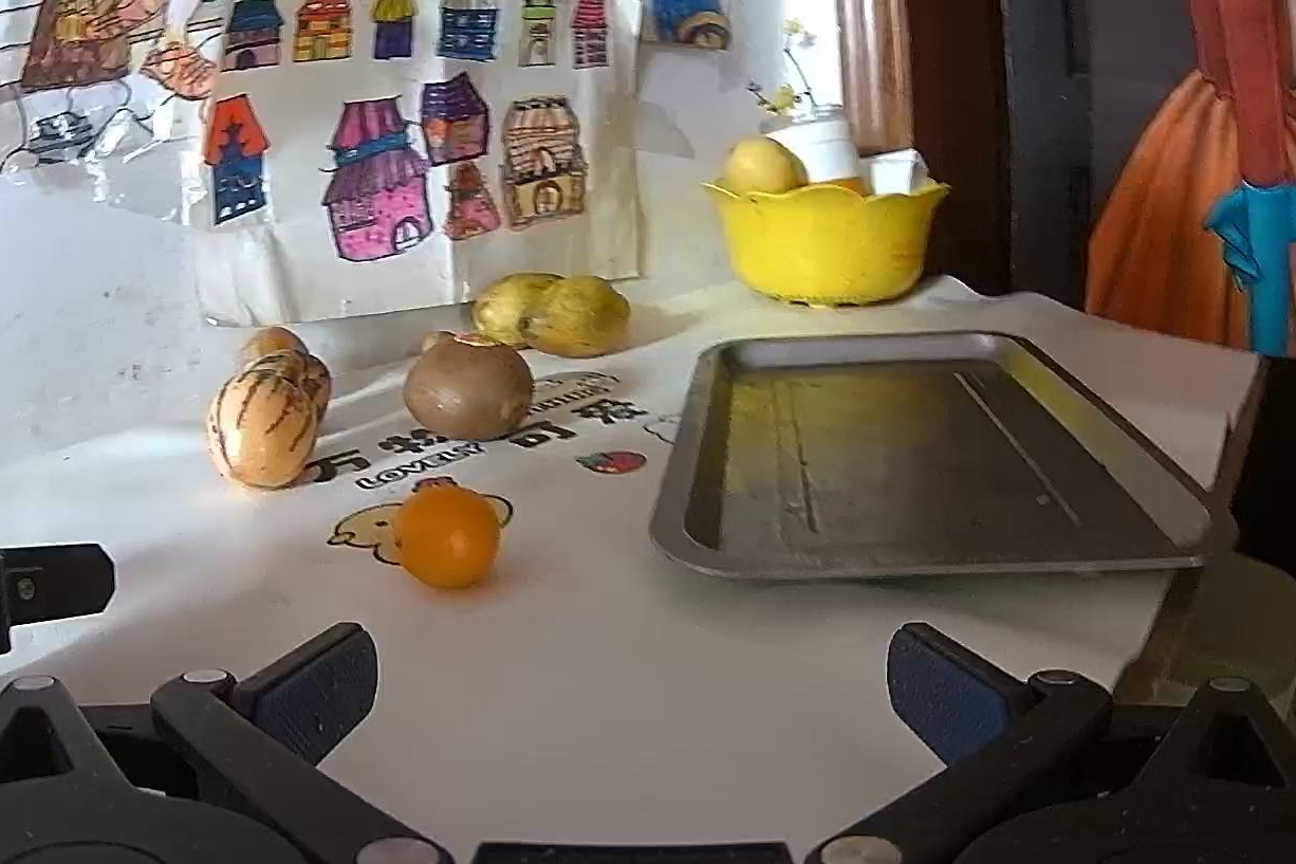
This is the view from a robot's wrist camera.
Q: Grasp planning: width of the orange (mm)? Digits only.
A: 34
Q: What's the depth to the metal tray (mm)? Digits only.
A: 335
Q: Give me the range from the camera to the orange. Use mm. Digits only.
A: 244
